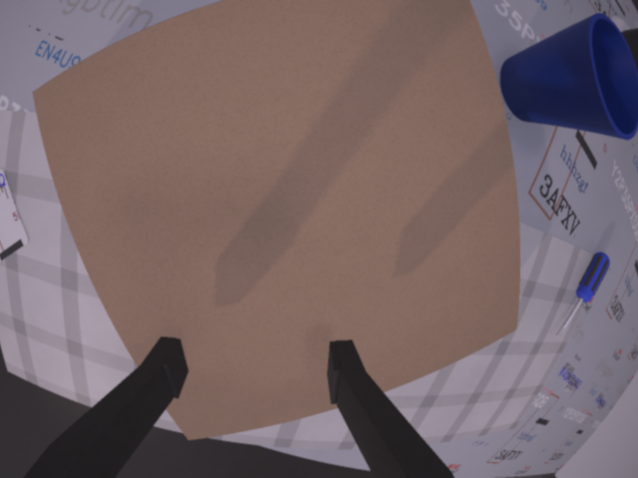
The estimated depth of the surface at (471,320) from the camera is 16 centimetres.
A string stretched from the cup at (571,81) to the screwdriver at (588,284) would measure 20 centimetres.
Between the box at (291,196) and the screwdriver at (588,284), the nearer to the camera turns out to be the box.
